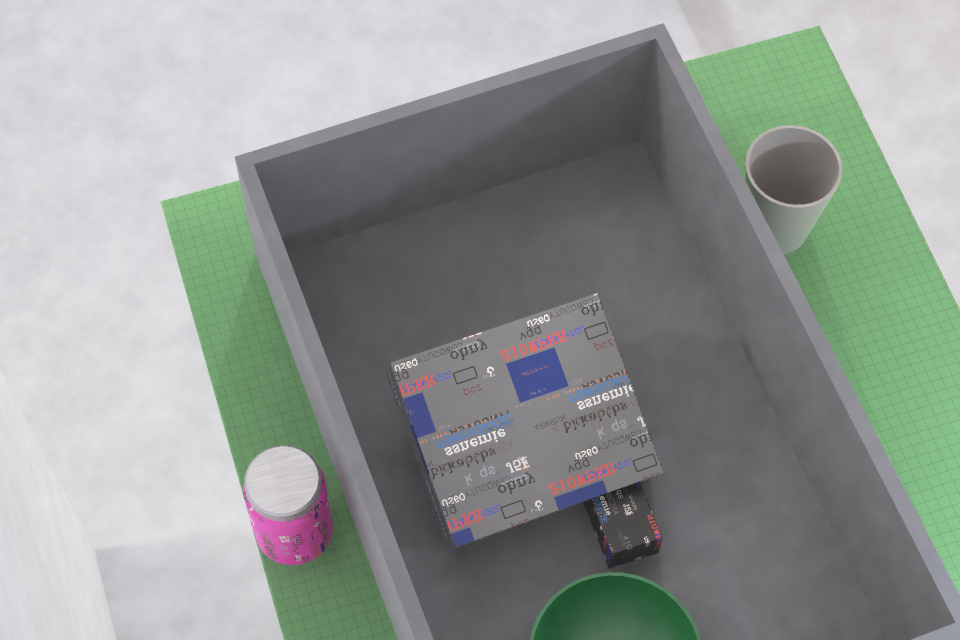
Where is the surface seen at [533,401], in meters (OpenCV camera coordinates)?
(0.046, 0.069, 1.562)

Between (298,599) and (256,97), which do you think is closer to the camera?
(298,599)

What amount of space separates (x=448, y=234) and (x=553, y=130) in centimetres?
13.9

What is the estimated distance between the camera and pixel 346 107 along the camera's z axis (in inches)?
109.24

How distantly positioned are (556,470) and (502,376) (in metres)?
0.092

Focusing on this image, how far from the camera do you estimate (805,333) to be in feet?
4.930

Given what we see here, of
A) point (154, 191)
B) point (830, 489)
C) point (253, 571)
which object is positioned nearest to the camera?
point (830, 489)

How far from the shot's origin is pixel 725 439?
163.7cm

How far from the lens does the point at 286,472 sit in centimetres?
149.7

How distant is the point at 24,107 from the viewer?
109.09 inches

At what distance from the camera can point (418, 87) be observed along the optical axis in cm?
279.2

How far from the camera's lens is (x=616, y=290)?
1.704 m

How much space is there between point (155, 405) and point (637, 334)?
3.462 ft

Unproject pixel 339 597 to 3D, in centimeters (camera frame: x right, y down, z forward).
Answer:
(-12.0, 23.7, 157.1)

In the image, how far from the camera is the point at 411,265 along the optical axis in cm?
171.5

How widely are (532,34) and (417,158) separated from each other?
122.4 cm

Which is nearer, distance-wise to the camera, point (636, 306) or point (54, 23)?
point (636, 306)

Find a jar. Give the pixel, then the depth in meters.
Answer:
(288, 505), 1.484 meters
